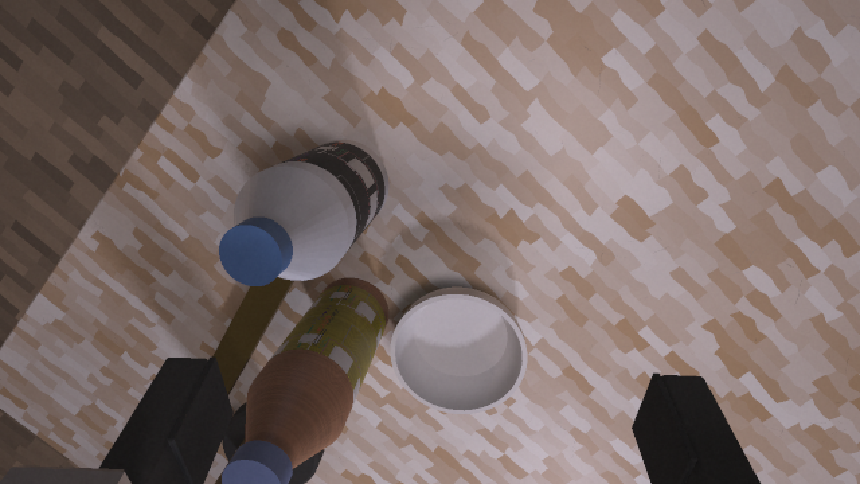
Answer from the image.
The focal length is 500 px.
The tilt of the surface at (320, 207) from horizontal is 58 degrees.
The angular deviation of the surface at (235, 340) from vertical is 90 degrees.
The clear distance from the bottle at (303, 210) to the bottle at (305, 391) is 44mm.
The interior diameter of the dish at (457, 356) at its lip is 95mm.
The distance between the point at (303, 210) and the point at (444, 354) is 208mm.
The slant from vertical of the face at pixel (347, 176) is 0 degrees.
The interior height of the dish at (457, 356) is 30mm.
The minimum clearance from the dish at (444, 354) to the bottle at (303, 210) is 67mm.
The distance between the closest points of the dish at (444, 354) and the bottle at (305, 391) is 8mm.
